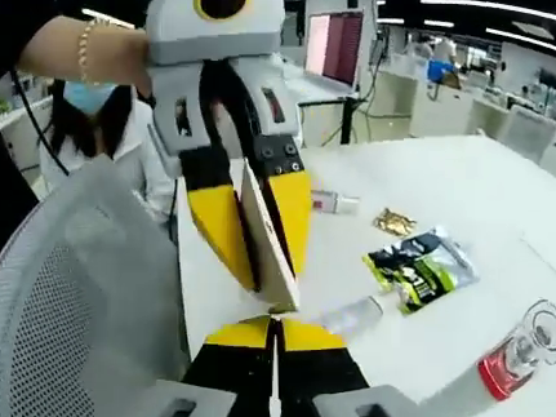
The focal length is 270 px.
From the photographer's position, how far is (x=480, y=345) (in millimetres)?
226

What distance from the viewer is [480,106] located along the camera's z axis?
6.283 feet

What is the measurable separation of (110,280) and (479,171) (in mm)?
850

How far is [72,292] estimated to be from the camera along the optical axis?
0.20 metres

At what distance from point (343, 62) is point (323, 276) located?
616 millimetres

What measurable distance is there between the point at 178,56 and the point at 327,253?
12.40 inches

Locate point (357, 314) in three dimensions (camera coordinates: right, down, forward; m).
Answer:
(0.082, 0.110, 0.258)

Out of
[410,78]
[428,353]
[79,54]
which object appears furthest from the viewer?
[410,78]

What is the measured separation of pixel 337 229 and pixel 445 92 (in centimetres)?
268.7

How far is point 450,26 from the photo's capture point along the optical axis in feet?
11.92

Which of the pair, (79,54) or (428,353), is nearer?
(79,54)

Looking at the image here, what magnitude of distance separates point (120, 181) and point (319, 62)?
756 mm

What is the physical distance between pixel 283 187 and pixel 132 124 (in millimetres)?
751

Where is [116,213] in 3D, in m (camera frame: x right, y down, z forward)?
(-0.194, 0.009, 0.288)

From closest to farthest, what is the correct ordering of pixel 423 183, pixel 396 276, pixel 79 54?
pixel 79 54 < pixel 396 276 < pixel 423 183

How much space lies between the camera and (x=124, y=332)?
0.757 ft

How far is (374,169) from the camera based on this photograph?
23.59 inches

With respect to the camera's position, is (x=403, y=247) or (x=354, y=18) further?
(x=354, y=18)

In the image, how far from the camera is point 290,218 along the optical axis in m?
0.13

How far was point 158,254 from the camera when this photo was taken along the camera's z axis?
1.117 ft

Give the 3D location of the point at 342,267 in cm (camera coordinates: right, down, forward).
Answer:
(8.7, 8.0, 35.5)

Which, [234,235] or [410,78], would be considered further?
[410,78]

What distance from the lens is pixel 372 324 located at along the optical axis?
277mm
